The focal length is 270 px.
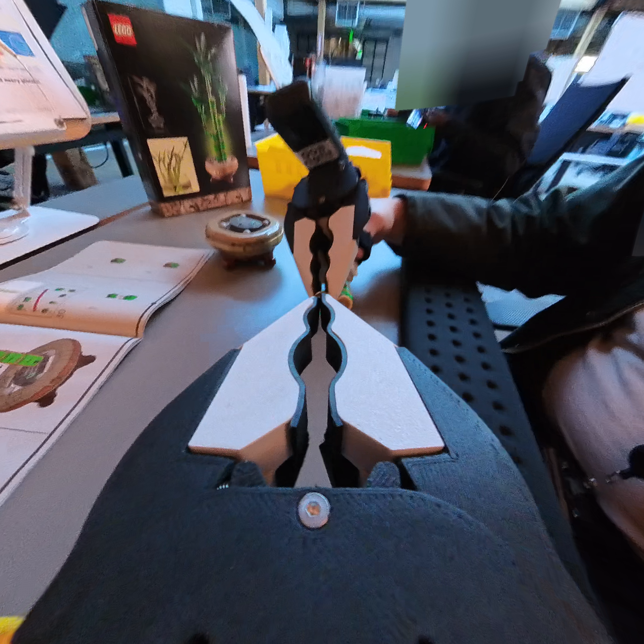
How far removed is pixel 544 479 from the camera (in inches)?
6.93

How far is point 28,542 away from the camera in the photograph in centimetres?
15.0

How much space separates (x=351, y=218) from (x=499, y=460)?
0.763 ft

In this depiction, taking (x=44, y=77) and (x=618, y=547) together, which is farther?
(x=44, y=77)

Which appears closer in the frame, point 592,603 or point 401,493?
point 401,493

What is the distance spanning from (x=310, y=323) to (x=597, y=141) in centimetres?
532.4

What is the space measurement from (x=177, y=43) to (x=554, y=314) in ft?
2.18

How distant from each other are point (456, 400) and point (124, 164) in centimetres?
287.6

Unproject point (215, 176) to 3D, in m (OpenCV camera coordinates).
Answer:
(-0.206, -0.280, 0.521)

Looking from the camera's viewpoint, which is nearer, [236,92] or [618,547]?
[618,547]

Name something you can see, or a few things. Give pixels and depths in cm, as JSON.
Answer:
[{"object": "dark lego box", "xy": [174, 115], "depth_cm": 43.3}, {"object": "round brown lego pot", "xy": [244, 234], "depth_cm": 34.3}, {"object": "dark sleeve", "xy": [488, 237], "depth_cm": 35.0}, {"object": "open instruction booklet", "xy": [97, 289], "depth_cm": 30.6}]

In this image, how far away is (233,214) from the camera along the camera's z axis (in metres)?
0.39

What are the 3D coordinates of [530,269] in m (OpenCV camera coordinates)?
(0.279, -0.070, 0.363)

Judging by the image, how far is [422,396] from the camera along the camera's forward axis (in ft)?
0.25

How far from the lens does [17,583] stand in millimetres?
138

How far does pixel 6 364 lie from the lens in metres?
0.23

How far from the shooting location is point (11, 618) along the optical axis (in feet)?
0.42

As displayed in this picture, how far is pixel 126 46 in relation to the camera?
0.36m
